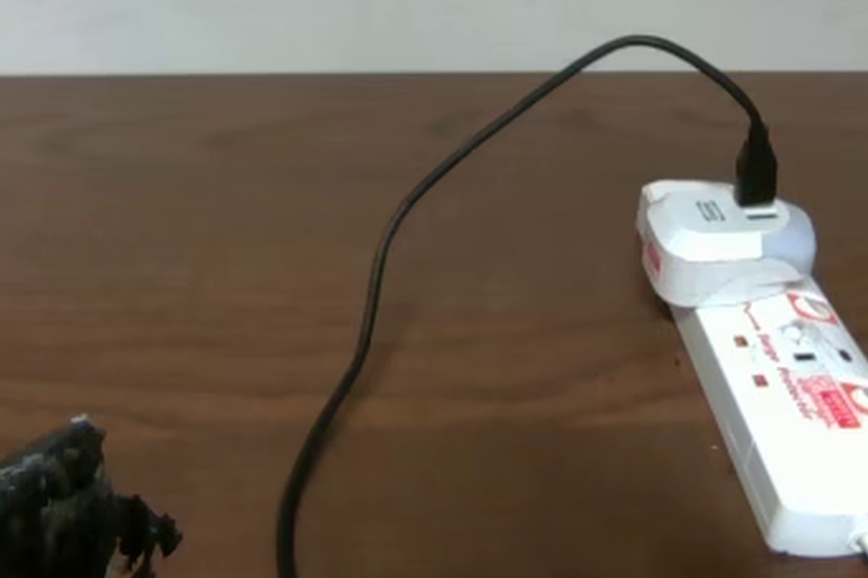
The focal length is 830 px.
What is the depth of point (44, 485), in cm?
8.5
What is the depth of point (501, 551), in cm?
27.8
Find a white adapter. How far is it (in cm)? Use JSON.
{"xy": [831, 457], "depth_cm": 28.1}
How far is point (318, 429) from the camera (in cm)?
31.8
